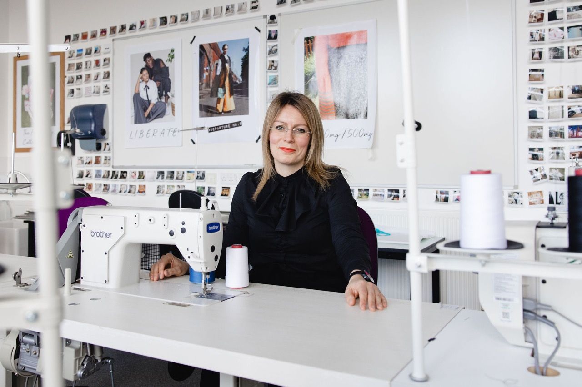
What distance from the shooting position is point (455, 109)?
303 cm

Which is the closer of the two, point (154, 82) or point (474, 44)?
point (474, 44)

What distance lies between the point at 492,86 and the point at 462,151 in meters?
0.42

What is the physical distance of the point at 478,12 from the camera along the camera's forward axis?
115 inches

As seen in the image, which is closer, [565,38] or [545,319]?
[545,319]

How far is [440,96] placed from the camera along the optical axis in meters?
3.06

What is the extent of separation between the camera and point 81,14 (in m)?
4.59

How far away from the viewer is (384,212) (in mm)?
3219

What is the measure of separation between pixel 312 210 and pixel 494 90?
65.7 inches

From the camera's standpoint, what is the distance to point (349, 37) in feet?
10.8

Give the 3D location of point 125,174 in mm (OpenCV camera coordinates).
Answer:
(-1486, -169, 4328)

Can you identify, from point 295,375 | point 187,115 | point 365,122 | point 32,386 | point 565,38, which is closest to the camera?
point 295,375

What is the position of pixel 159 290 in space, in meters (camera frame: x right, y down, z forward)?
(-0.44, 0.33, 1.63)

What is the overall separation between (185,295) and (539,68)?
2.43m

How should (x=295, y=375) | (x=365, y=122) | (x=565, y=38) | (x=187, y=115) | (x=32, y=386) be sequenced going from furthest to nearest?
(x=187, y=115) > (x=365, y=122) > (x=565, y=38) > (x=32, y=386) > (x=295, y=375)

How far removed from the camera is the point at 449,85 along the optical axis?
3041mm

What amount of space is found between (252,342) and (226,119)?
2.89 m

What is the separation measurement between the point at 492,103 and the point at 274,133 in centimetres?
160

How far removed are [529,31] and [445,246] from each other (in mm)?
2437

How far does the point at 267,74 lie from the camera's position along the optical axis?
363cm

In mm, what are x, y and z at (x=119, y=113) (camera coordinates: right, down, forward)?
(-1554, -723, 4371)

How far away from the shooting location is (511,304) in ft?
3.36

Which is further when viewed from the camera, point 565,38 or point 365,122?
point 365,122
